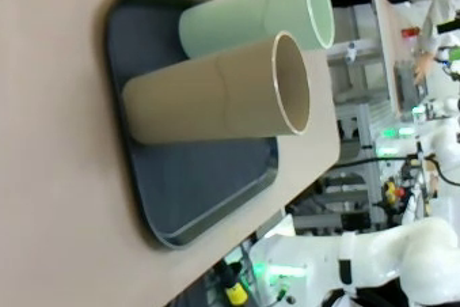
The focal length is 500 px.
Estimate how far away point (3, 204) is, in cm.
31.2
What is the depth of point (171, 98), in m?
0.406
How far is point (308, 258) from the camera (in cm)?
98.6
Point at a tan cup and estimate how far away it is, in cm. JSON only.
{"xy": [244, 93], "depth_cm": 37.5}
